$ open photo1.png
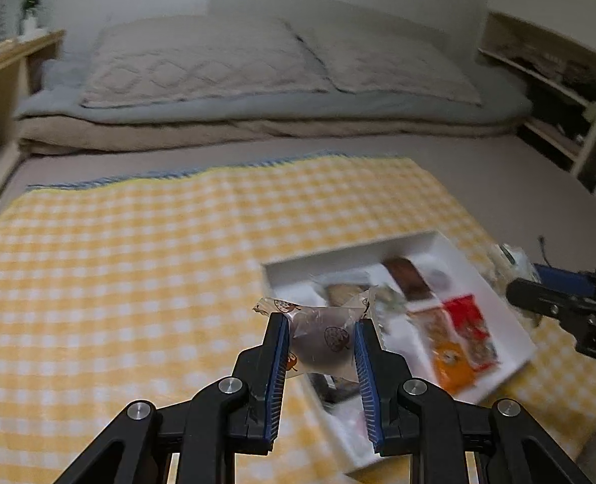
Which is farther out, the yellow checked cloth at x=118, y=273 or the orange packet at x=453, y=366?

The yellow checked cloth.

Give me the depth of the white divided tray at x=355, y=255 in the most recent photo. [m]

~0.509 m.

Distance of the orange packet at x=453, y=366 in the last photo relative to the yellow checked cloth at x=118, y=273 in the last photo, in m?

~0.532 m.

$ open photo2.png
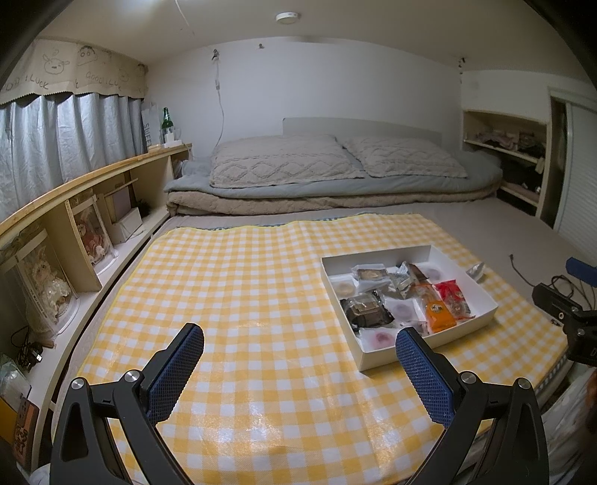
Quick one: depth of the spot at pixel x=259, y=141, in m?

~1.274 m.

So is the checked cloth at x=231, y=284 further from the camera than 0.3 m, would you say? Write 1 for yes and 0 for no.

1

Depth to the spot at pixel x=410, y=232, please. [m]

~0.778 m.

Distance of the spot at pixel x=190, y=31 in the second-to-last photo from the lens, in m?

~0.869 m.

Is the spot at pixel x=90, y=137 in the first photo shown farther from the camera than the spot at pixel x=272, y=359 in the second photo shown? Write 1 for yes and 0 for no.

1

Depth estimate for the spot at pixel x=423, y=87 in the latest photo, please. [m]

~1.274 m.

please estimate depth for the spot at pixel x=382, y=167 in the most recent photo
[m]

~1.137 m.

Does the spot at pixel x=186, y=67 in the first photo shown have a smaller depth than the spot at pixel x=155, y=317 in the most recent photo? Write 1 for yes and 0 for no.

0

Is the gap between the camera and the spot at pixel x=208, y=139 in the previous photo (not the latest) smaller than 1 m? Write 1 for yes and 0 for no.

1

